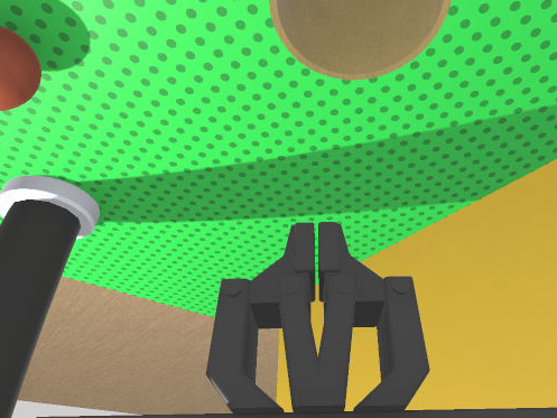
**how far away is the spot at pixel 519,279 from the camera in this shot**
Its depth is about 17.4 in.

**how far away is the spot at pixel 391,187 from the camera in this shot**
Its depth is about 16.1 in.

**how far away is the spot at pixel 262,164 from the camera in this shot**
Its depth is about 15.3 in.

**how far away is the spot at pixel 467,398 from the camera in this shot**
Its depth is about 17.5 in.

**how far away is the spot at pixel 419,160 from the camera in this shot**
Its depth is about 14.7 in.

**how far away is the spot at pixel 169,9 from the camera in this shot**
Its depth is about 10.7 in.

